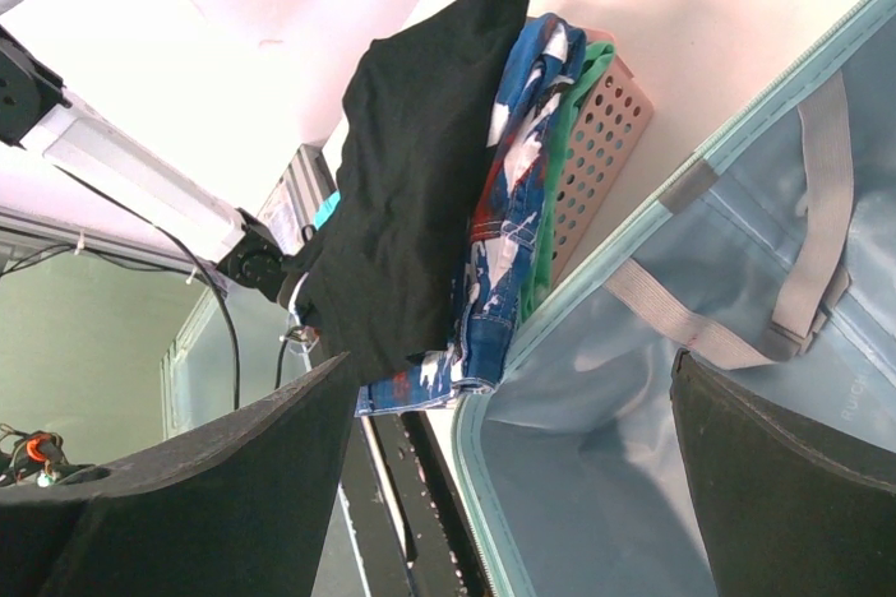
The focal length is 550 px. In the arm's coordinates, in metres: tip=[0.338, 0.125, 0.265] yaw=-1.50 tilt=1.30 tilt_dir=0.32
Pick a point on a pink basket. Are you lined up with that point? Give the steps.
Pink basket: at (617, 109)
Going straight down, the gripper lands at: (794, 431)
Gap right in the picture ≈ -0.079 m
Gap up in the picture ≈ 0.242 m
Picture right, in the arm's axes = (cos(yaw), sin(yaw)) = (cos(-1.50), sin(-1.50)) = (0.071, -0.997)
Picture up, in the arm's axes = (-sin(yaw), cos(yaw)) = (0.997, 0.071)
Move = gap right × picture right + gap up × picture up = -0.079 × (0.071, -0.997) + 0.242 × (0.997, 0.071) = (0.236, 0.096) m
Target = tip + move = (0.338, 0.125) + (0.236, 0.096) = (0.574, 0.221) m
Distance to move = √(0.236² + 0.096²) = 0.255 m
Lined up (within 0.02 m)? 0.255 ≥ 0.02, so no
